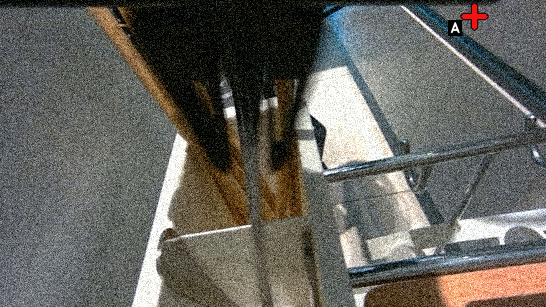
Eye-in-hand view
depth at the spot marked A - 427 mm
